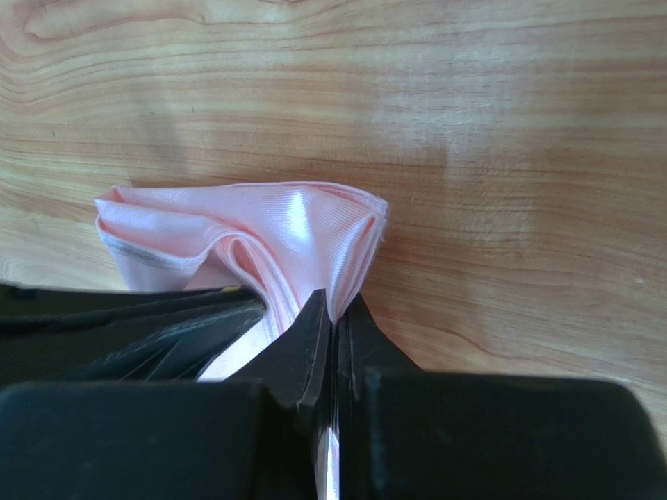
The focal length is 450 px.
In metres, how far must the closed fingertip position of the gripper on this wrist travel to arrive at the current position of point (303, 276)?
0.015

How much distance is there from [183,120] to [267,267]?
0.203 ft

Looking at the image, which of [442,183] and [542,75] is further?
[442,183]

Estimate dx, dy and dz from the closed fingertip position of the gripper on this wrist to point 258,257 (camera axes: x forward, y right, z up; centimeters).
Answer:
(1.8, -2.8, 1.4)

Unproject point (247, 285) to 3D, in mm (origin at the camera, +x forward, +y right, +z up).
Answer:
(180, -34, -14)

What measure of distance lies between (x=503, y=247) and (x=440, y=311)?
3.3cm

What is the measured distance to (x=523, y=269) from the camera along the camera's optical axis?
4.72 inches

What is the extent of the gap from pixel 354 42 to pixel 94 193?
17.4 centimetres

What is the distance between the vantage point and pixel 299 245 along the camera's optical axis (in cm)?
15.3

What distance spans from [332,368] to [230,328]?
0.298 ft

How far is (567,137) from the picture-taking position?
0.321 ft

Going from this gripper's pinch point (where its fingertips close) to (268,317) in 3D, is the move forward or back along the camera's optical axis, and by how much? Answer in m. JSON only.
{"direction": "forward", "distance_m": 0.036}

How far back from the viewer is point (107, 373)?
138 mm

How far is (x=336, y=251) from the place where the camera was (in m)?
0.138

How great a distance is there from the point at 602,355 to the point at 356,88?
0.098 metres

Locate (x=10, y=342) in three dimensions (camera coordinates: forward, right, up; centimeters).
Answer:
(12.7, -9.2, -2.6)

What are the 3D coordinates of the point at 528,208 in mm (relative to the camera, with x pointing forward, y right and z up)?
(111, 48, 10)

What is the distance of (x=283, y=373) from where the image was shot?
0.263ft

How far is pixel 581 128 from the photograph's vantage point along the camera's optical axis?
9.6cm

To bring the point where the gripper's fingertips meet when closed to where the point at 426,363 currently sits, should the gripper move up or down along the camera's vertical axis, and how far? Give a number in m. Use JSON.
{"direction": "down", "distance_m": 0.024}

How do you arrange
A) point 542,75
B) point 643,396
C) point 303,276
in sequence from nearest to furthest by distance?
point 542,75, point 643,396, point 303,276

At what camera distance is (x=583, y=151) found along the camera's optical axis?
0.320ft

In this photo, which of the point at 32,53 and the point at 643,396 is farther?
the point at 32,53

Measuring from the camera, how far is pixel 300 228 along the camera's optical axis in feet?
0.488

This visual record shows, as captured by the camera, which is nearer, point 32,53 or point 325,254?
point 325,254

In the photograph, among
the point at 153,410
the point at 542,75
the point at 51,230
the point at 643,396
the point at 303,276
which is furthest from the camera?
the point at 51,230

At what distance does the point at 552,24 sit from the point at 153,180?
0.161 m
